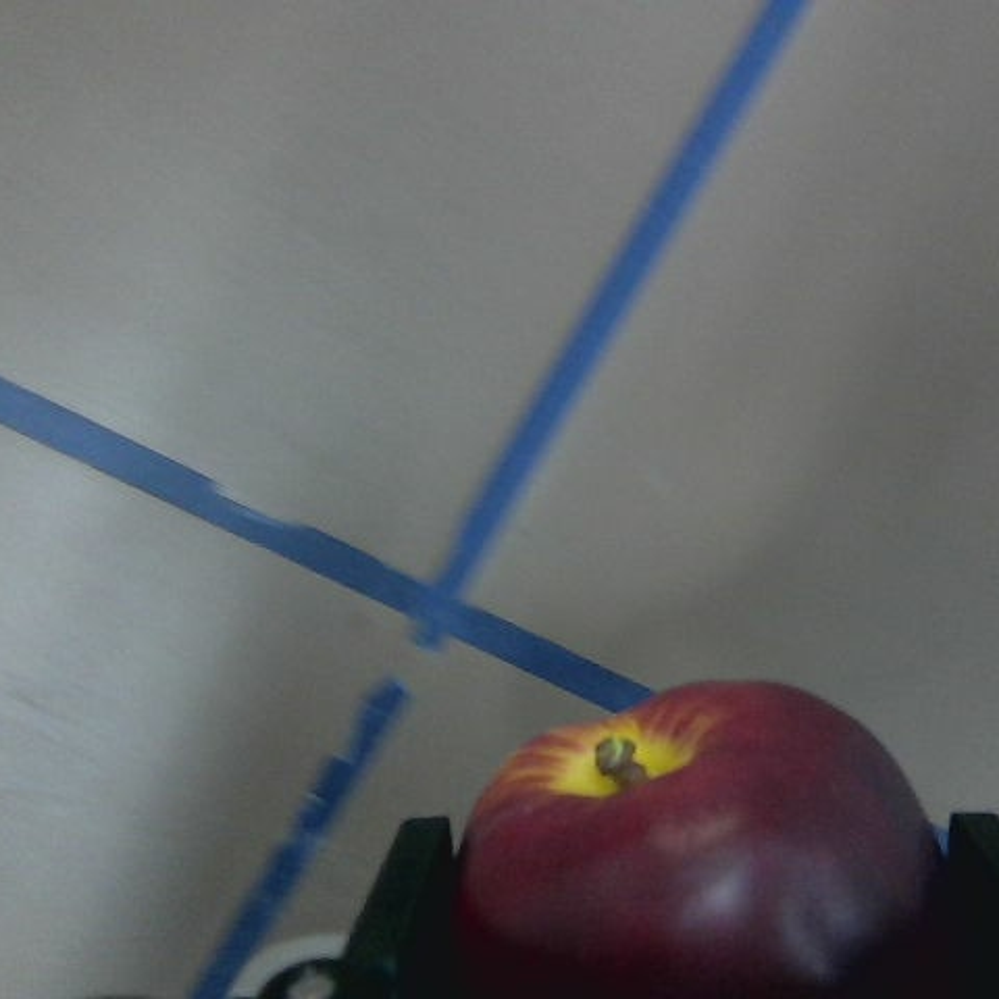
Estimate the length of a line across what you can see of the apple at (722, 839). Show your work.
Real span ≈ 7.4 cm
Endpoints: (463, 839), (933, 839)
Span in pixels = 933 - 463 = 470 px
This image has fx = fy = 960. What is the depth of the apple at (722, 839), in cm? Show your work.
Depth = focal length × real span / span in pixels = 960 × 7.4 / 470 = 15.1 cm
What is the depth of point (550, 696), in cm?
25.3
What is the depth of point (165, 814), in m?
0.248
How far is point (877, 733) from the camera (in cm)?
26.4
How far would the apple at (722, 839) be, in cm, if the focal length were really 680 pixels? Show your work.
Depth = focal length × real span / span in pixels = 680 × 7.4 / 470 = 10.7 cm
